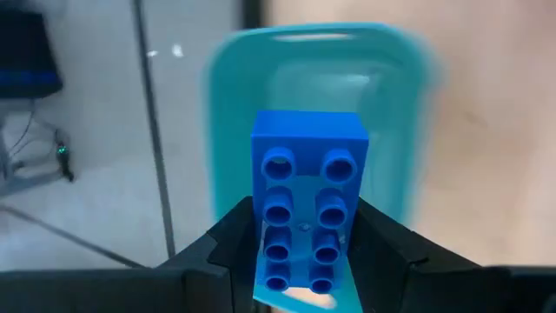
Determine whether the blue block is wider than 0.6 in. Answer: Yes
